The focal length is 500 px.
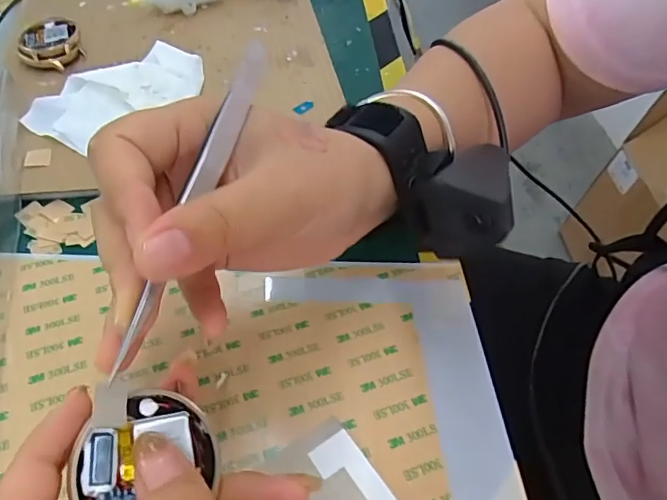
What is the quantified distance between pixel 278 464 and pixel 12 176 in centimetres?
22.3

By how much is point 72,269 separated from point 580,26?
0.302 metres

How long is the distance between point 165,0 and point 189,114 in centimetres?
28.6

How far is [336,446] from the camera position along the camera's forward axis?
0.222m

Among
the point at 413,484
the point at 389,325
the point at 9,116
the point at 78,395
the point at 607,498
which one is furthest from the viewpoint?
the point at 607,498

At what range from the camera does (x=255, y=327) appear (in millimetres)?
251

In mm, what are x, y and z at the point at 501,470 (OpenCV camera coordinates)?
(67, 91, 228)

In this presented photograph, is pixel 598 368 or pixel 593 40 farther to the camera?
pixel 598 368

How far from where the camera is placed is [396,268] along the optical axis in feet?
0.930

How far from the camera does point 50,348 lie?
0.228 metres

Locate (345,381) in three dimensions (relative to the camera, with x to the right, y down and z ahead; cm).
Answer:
(0.4, 6.1, 24.3)

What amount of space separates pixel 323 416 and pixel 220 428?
1.80 inches

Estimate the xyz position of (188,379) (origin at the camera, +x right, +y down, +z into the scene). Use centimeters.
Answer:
(-5.1, 4.4, 16.9)

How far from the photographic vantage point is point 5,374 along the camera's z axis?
21.7cm

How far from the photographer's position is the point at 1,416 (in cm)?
20.7

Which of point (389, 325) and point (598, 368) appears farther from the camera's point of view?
point (598, 368)

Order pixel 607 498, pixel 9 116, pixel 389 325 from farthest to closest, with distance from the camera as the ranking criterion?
1. pixel 607 498
2. pixel 9 116
3. pixel 389 325

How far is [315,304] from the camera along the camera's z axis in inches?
10.37

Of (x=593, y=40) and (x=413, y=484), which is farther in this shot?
(x=593, y=40)

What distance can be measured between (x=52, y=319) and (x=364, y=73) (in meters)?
0.288

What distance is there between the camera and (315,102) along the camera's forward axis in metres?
0.348

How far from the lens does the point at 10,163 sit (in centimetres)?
27.8

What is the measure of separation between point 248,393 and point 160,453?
0.284 ft
